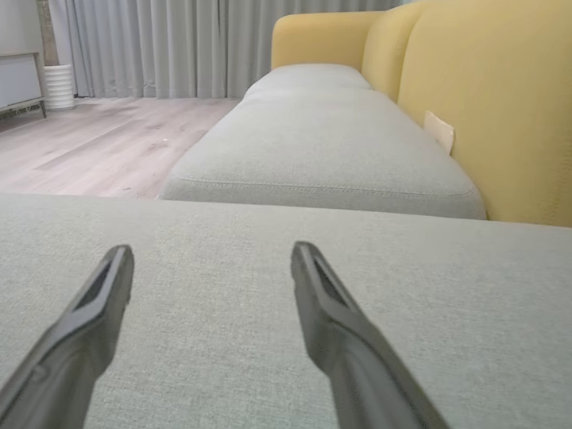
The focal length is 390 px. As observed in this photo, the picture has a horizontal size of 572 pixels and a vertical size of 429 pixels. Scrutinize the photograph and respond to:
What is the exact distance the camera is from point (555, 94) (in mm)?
596

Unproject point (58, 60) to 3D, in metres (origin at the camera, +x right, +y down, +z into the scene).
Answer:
(-1.997, -1.379, 3.165)

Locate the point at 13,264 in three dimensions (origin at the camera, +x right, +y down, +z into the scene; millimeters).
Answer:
(-247, 45, 315)

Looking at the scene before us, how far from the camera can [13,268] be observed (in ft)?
1.009

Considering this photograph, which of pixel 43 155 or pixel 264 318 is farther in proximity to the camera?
pixel 43 155

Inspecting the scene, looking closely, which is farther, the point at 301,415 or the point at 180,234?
the point at 180,234

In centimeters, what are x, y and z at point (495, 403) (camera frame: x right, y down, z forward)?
(11.5, 10.6, 23.7)

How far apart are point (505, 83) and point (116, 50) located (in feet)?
12.765

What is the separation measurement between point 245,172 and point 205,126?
2.035m

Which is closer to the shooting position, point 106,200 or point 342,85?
point 106,200

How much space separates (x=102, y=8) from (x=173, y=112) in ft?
4.991

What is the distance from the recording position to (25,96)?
259.3 centimetres

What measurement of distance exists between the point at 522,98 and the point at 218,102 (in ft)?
10.438

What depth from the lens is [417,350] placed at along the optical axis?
0.266 metres

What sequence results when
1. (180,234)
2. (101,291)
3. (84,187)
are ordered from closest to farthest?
(101,291) < (180,234) < (84,187)

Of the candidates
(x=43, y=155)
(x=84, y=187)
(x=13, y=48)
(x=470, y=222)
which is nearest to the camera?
(x=470, y=222)

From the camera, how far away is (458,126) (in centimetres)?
92.8

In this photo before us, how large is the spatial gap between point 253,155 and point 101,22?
12.472 ft

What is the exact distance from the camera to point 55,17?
3.390 metres

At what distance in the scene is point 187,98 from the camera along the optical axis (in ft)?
12.656

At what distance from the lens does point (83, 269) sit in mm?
311

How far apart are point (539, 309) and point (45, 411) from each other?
349mm

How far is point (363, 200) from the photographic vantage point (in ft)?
2.202
